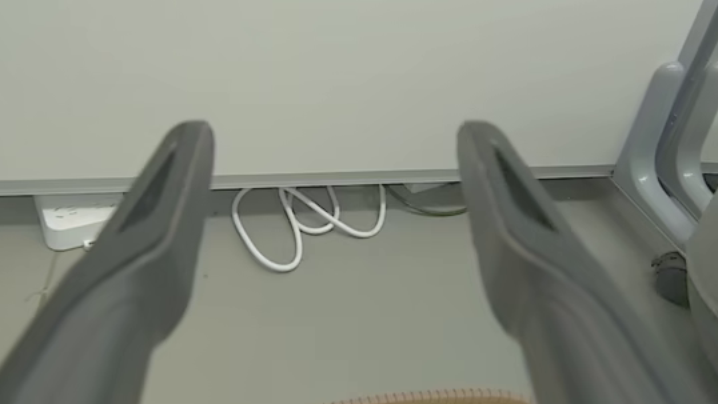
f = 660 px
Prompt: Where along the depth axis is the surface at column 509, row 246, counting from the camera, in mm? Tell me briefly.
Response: The estimated depth of the surface at column 509, row 246 from the camera is 75 mm.

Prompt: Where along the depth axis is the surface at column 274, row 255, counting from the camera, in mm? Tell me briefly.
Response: The estimated depth of the surface at column 274, row 255 from the camera is 792 mm.

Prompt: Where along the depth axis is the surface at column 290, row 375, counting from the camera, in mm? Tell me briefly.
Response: The estimated depth of the surface at column 290, row 375 from the camera is 676 mm.

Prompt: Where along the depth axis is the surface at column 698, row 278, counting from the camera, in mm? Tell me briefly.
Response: The estimated depth of the surface at column 698, row 278 from the camera is 674 mm.

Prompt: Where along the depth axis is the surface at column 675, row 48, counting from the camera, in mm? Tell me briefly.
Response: The estimated depth of the surface at column 675, row 48 from the camera is 791 mm.

